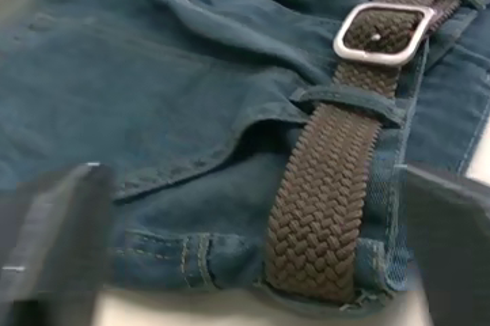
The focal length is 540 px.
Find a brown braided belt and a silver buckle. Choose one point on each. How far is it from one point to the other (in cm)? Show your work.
Brown braided belt: pixel (315, 219), depth ≈ 18.7 cm
Silver buckle: pixel (399, 59), depth ≈ 24.9 cm
Difference across the image ≈ 8.8 cm
Depth difference = 24.9 − 18.7 = 6.2 cm
Total distance = √(difference across the image² + depth difference²) = √(8.8² + 6.2²) = 10.8 cm
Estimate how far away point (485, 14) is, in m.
0.311
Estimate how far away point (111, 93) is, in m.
0.303
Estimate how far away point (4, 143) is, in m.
0.279
